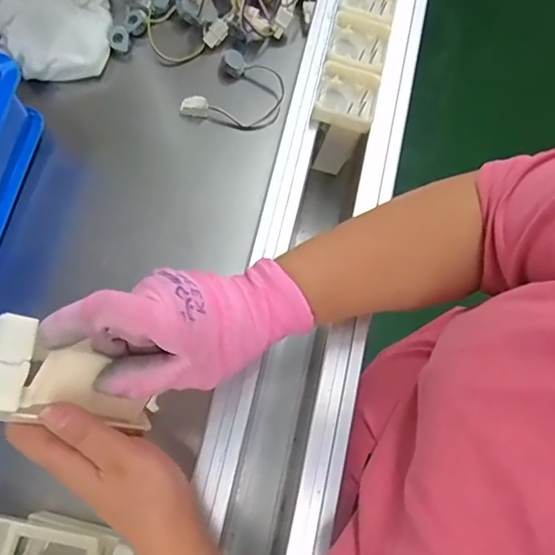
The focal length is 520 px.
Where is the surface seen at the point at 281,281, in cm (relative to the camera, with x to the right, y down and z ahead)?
(0.3, 0.2, 32.7)

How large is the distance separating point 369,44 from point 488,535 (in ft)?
1.365

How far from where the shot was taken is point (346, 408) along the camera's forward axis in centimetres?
39.2

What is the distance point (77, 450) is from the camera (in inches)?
11.38

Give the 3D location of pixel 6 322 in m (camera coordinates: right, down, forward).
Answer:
(-0.142, 0.023, 0.273)

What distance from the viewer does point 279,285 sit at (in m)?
0.326

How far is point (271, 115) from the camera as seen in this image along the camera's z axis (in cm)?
61.7

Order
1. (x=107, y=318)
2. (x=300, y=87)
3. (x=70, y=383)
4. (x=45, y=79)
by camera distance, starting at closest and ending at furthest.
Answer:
(x=107, y=318)
(x=70, y=383)
(x=300, y=87)
(x=45, y=79)

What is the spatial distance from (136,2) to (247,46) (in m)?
0.142

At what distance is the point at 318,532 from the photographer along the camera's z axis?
369mm

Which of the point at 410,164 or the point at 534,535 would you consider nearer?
the point at 534,535

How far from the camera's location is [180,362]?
297 millimetres

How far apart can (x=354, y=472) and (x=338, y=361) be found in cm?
8.0

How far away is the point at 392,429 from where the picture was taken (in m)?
0.349

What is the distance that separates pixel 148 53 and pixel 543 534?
0.635m

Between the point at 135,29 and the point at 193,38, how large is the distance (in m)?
0.070

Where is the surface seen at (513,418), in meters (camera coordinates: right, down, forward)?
(0.103, 0.062, 0.228)

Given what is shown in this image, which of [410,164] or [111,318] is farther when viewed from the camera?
[410,164]

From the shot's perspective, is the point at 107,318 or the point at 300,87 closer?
the point at 107,318

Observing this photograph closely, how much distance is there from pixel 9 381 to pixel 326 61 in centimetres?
35.7

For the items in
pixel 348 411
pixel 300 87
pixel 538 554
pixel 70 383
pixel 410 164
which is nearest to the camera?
pixel 538 554

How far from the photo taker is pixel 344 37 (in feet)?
1.569

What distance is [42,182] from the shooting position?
0.596 m
